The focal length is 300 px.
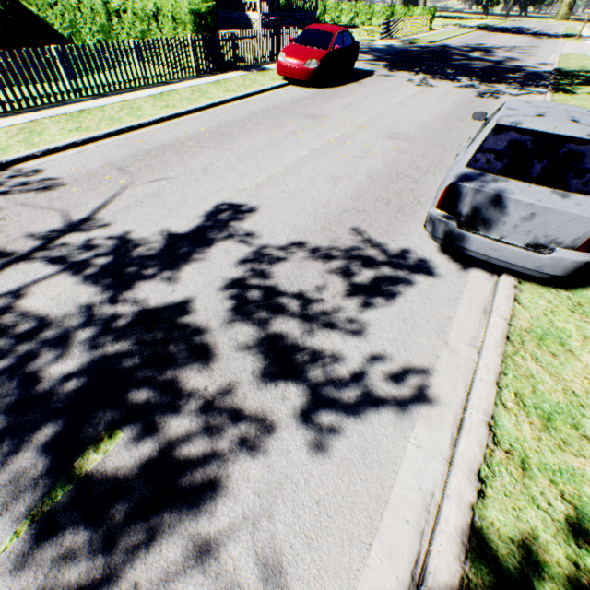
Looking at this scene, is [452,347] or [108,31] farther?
[108,31]

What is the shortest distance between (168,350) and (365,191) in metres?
4.55

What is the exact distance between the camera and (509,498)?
2172 millimetres

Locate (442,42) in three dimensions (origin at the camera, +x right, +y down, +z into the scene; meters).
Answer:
(12.59, -21.59, 25.27)

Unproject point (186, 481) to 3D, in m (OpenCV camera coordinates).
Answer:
(-0.83, 1.43, 2.27)

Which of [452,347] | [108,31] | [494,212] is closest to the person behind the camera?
[452,347]

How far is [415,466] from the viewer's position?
2400mm

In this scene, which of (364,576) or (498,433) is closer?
(364,576)

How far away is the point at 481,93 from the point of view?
12.0 m

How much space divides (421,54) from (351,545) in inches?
1016

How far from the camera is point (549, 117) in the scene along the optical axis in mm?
3801

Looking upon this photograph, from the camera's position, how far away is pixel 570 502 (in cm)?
216

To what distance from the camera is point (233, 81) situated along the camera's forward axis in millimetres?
11453

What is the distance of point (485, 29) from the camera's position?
39438mm

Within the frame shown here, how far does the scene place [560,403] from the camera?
2.70 metres

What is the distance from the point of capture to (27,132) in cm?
694

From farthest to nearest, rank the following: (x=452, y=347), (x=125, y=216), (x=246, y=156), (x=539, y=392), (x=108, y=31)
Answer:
(x=108, y=31)
(x=246, y=156)
(x=125, y=216)
(x=452, y=347)
(x=539, y=392)

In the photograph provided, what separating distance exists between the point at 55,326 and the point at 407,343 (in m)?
3.85

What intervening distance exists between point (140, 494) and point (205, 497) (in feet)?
1.57

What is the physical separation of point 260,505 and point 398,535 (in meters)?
1.01

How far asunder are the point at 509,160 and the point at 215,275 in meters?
3.91

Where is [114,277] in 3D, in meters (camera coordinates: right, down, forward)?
(-2.31, -0.23, 3.79)

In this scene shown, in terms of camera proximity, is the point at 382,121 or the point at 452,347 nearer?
the point at 452,347
